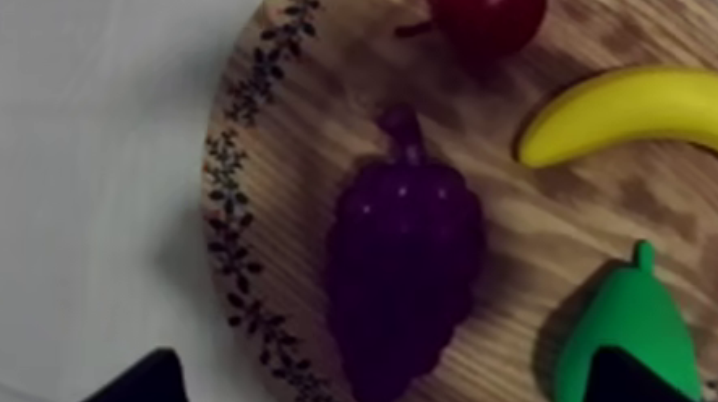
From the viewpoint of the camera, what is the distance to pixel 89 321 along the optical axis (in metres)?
0.317

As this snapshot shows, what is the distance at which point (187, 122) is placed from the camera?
0.994 ft

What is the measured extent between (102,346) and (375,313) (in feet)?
0.546

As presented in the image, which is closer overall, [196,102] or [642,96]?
[642,96]

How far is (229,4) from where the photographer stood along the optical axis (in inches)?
11.68

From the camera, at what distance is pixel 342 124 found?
287mm

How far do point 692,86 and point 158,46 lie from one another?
0.251m

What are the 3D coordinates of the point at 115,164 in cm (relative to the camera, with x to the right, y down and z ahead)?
(-12.7, -2.0, 31.1)

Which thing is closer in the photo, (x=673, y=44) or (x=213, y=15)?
(x=673, y=44)

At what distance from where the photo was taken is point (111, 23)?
309 millimetres

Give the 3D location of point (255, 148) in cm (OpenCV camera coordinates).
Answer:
(-4.8, -2.5, 29.0)

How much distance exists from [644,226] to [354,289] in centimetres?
13.5

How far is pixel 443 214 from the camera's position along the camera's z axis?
23.7 centimetres

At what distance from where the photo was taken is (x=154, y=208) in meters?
0.308

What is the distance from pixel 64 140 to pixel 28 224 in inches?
2.09

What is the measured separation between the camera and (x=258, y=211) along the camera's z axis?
11.45 inches

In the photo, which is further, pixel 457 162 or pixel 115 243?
pixel 115 243

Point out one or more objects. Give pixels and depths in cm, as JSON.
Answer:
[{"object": "wooden board", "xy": [537, 242], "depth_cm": 27.6}, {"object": "cloth", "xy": [26, 120], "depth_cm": 32.0}, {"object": "banana", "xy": [673, 111], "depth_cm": 22.9}]
